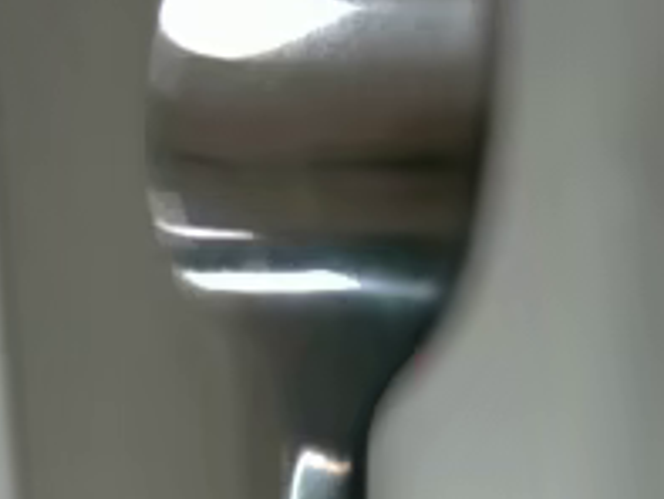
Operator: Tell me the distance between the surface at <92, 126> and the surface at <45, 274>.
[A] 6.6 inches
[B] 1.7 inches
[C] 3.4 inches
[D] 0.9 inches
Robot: [D]
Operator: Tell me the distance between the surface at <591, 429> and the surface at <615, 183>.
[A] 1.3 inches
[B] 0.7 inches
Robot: [A]
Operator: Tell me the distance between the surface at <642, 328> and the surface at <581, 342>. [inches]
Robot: 0.3 inches
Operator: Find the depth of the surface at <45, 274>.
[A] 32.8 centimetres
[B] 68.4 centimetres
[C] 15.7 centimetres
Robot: [C]
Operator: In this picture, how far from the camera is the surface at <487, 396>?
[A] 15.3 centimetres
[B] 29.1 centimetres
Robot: [A]
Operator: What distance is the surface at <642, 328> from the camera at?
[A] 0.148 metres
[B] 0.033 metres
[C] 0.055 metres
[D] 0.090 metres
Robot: [A]
